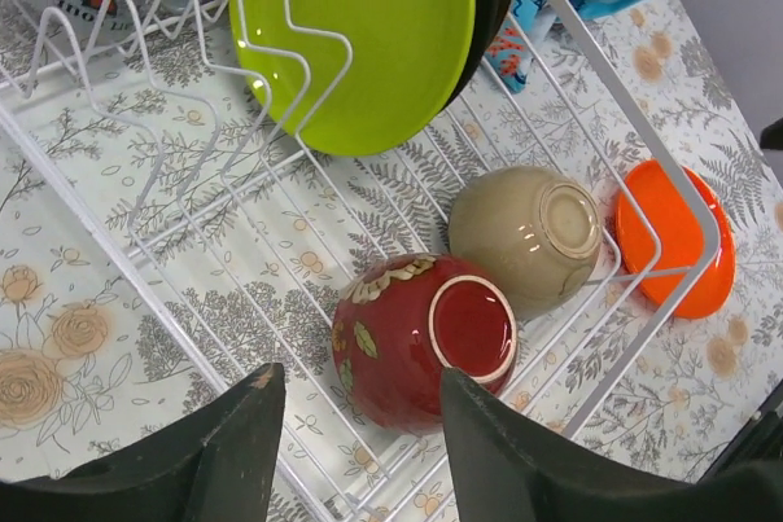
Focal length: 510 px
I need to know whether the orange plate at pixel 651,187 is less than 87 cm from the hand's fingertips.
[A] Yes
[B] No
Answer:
[A] Yes
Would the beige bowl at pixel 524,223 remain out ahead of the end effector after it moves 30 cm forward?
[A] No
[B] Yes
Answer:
[A] No
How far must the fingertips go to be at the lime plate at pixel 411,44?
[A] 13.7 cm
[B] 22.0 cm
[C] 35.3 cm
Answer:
[B] 22.0 cm
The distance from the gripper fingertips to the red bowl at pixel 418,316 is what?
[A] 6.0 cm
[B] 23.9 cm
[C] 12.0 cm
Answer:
[C] 12.0 cm
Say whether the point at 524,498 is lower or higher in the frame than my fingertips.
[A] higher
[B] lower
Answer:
[B] lower
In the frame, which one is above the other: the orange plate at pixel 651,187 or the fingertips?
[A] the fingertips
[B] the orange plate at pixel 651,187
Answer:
[B] the orange plate at pixel 651,187
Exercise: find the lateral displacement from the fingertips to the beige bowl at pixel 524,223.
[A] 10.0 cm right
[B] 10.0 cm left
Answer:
[A] 10.0 cm right
